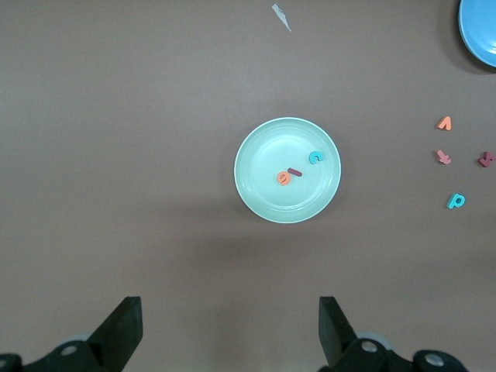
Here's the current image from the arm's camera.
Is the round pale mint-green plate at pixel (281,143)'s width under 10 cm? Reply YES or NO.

NO.

